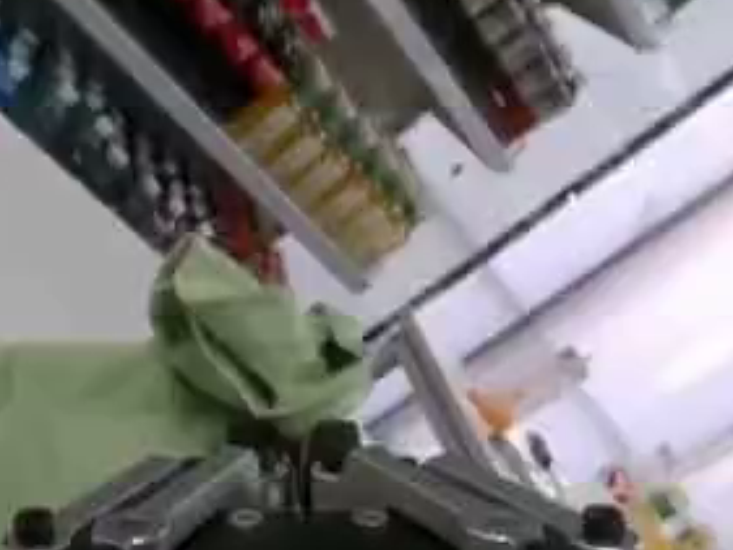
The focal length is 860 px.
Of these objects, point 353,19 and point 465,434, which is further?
point 353,19

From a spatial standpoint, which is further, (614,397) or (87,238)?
(614,397)

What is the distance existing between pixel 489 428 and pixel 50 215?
1.12 m

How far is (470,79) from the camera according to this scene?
1.58 metres

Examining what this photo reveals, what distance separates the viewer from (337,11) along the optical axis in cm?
168.0

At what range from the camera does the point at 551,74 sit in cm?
159.4

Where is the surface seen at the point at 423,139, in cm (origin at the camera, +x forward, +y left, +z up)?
(200.9, -12.5, 31.3)

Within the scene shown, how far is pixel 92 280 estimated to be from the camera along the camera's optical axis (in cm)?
50.7

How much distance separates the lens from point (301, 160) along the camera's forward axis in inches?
58.49

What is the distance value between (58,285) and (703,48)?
214.9cm

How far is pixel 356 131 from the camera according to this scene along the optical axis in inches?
59.31

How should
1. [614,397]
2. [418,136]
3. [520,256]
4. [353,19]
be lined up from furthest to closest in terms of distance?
[614,397]
[520,256]
[418,136]
[353,19]

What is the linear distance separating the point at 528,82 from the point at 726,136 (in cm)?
124.0

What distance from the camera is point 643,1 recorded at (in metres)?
1.59

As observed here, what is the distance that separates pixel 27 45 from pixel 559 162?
61.01 inches

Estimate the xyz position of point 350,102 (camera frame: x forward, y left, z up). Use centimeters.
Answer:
(148.4, 3.1, 29.7)

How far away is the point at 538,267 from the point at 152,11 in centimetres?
168.7

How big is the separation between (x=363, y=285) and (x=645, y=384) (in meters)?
1.79

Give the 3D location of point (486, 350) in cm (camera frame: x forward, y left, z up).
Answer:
(283.4, -36.6, -23.6)

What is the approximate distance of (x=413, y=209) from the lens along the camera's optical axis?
1.64m

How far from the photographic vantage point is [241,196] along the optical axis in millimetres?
1678

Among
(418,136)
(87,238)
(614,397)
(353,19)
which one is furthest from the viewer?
(614,397)

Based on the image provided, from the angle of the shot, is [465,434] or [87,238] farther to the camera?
[465,434]
